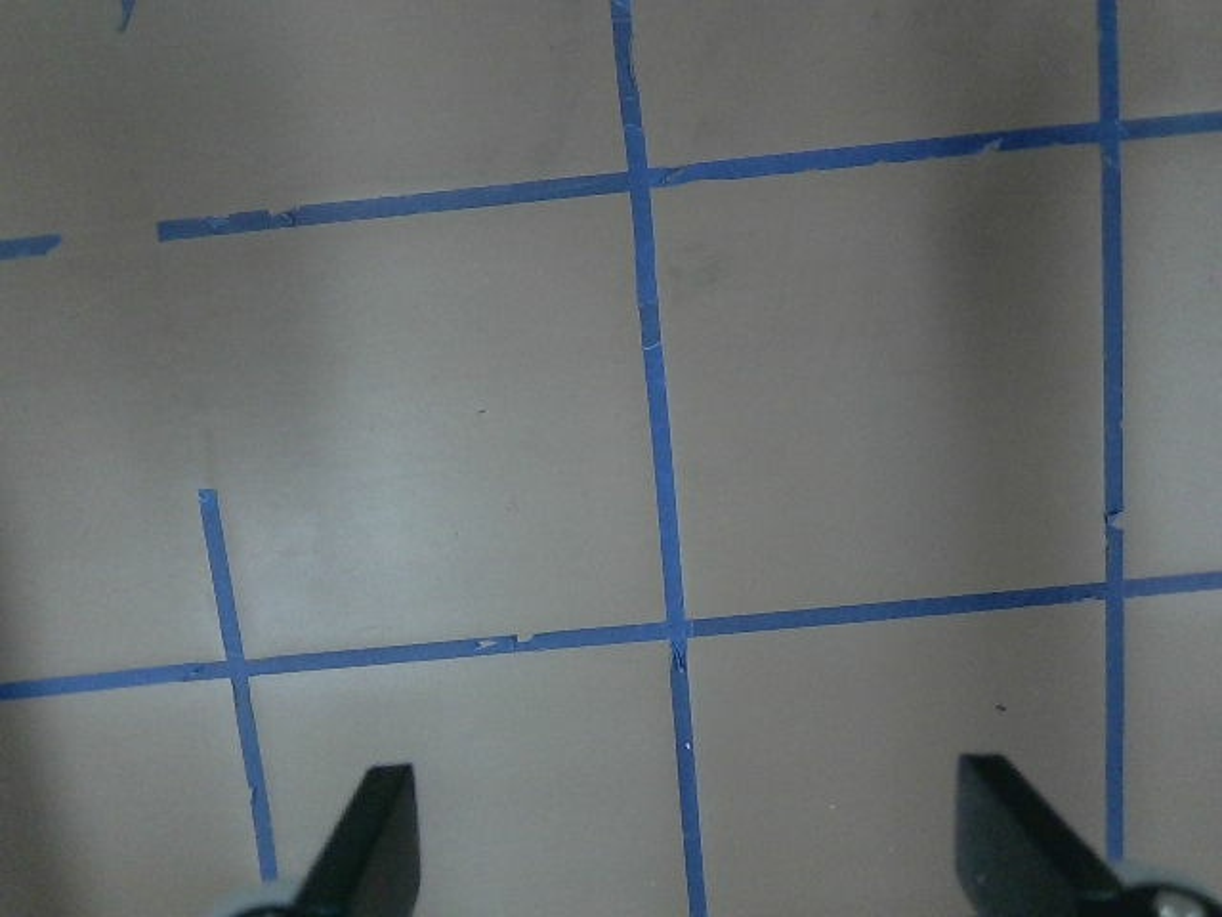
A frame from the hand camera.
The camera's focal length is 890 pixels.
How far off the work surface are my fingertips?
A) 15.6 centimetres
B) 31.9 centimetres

B

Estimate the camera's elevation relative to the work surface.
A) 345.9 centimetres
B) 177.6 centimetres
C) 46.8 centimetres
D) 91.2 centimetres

C

